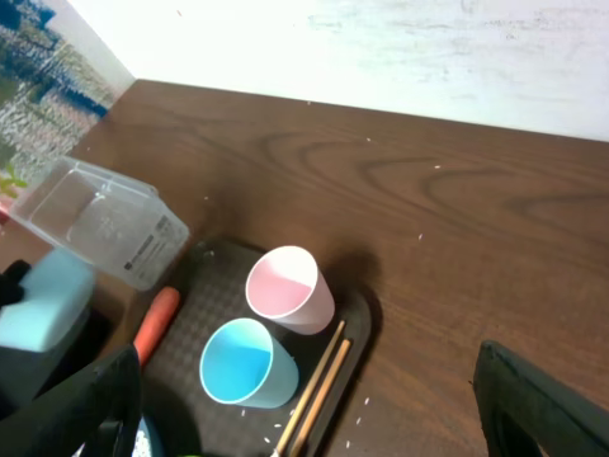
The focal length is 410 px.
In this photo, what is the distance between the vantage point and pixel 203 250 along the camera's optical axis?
1.938ft

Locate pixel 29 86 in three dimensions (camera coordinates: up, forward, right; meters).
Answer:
(0.301, 0.876, -0.583)

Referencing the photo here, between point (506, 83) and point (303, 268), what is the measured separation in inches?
11.86

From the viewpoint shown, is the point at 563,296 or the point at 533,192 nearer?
the point at 563,296

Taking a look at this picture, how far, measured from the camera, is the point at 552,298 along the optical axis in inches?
14.84

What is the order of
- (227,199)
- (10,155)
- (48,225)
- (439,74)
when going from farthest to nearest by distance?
1. (10,155)
2. (48,225)
3. (227,199)
4. (439,74)

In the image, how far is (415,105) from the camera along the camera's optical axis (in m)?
0.557

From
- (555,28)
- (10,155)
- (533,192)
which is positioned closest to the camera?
(555,28)

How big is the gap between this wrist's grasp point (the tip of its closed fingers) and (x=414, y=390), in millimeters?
329

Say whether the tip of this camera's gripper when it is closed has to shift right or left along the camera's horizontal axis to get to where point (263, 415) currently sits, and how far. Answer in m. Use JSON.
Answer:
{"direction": "left", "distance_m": 0.044}

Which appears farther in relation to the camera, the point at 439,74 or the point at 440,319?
the point at 439,74

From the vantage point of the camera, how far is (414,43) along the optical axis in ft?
1.546

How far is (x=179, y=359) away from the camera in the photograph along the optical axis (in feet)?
1.665

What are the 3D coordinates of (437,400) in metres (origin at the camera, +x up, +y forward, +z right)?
(-0.156, 0.372, 0.121)

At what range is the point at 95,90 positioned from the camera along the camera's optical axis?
96.3 centimetres

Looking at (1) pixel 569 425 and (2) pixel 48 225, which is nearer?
(1) pixel 569 425

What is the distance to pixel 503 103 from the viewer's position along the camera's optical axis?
0.472 m

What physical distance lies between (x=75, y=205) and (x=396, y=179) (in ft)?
1.966

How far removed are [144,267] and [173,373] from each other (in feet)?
0.516

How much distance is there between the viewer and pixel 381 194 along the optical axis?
1.713 feet

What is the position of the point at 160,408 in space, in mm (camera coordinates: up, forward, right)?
(-209, 482, -168)

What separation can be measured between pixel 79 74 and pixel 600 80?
0.982 meters

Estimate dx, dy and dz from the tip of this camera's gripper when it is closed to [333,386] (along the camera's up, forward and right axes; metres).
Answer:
(-0.124, 0.317, 0.027)

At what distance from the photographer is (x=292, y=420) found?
40.6 centimetres

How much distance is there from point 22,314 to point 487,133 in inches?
22.01

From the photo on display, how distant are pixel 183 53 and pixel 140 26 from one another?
10.0 centimetres

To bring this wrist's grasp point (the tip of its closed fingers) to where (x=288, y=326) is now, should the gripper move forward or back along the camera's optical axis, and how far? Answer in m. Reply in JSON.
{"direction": "forward", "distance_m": 0.331}
